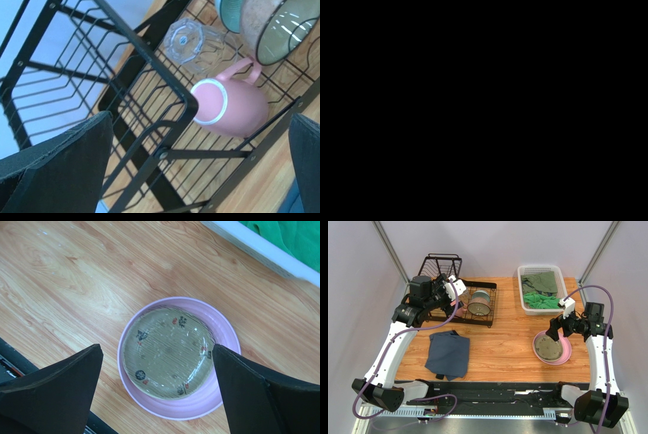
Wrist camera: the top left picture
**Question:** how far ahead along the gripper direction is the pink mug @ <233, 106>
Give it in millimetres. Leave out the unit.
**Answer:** 136

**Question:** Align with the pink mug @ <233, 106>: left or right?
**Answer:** right

